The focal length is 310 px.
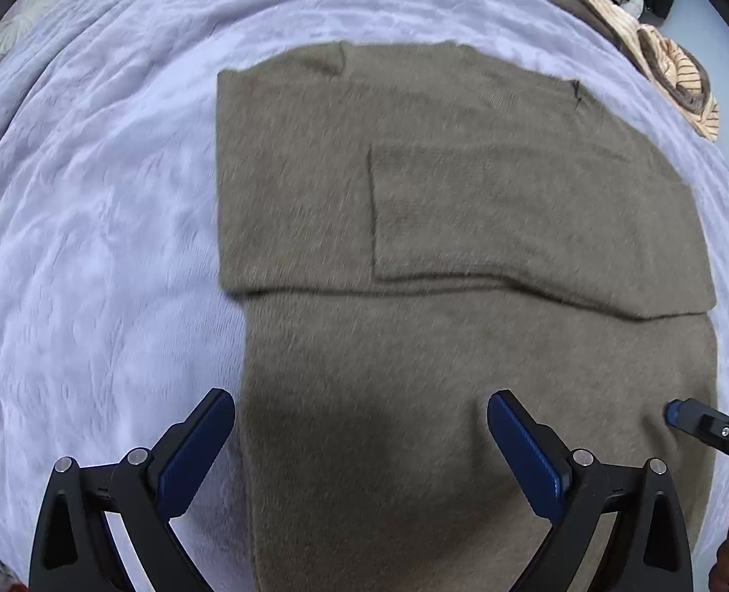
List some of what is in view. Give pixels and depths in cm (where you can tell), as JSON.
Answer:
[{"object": "lavender bedspread", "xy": [89, 243]}, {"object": "olive-brown sweater", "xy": [457, 243], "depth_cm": 15.6}]

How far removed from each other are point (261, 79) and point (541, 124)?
0.708 ft

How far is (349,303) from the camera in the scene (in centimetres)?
14.2

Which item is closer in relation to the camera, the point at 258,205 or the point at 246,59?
the point at 258,205

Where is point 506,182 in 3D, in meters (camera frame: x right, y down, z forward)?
(0.090, -0.072, 0.171)

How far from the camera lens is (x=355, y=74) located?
0.176 m

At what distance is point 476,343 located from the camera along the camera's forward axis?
0.483 feet

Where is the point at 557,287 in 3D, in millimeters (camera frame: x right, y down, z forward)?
(114, -6, 156)

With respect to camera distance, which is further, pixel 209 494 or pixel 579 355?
pixel 579 355

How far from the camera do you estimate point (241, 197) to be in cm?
15.2

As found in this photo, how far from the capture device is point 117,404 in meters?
0.125

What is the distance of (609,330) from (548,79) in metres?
0.240

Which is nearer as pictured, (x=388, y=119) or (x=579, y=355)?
(x=579, y=355)

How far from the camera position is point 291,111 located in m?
0.168

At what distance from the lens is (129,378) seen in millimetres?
131

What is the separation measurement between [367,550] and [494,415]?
91mm

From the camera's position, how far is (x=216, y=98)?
17.1cm

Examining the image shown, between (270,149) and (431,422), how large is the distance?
0.566 feet
